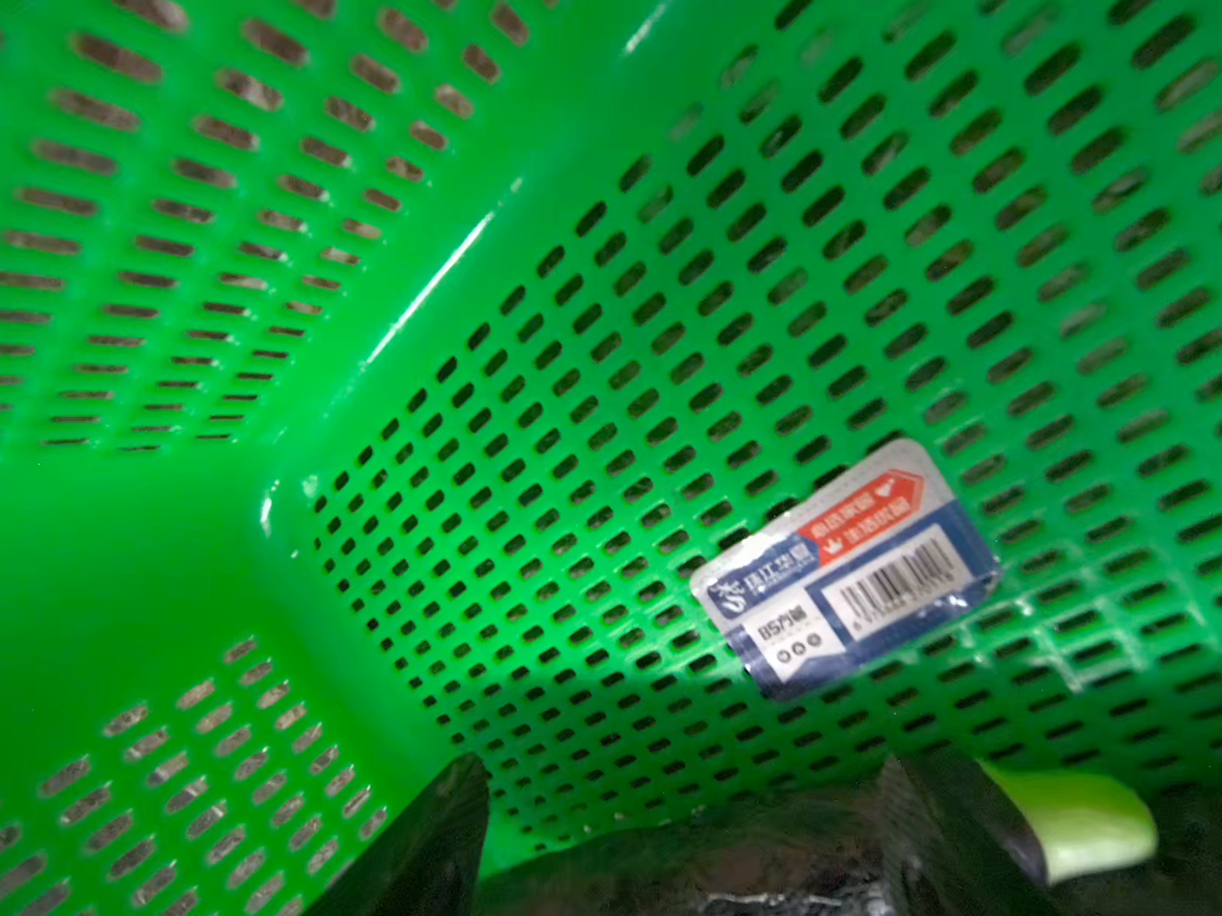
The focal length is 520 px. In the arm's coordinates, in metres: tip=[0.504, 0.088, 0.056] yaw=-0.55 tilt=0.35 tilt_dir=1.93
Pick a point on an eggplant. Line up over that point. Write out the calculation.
Eggplant: pixel (748, 884)
Going straight down, the gripper lands at: (717, 679)
Error right in the image ≈ 0.013 m
Error up in the image ≈ -0.026 m
Image right, in the arm's axes = (cos(yaw), sin(yaw)) = (cos(-0.55), sin(-0.55)) = (0.853, -0.523)
Image up, in the arm's axes = (-sin(yaw), cos(yaw)) = (0.523, 0.853)
Move = error right × image right + error up × image up = 0.013 × (0.853, -0.523) + (-0.026) × (0.523, 0.853) = (-0.003, -0.029) m
Goal = tip + move = (0.504, 0.088) + (-0.003, -0.029) = (0.501, 0.059) m
Distance to move = √((-0.003)² + (-0.029)²) = 0.029 m
Lined up before moving (within 0.02 m)? 0.029 ≥ 0.02, so no
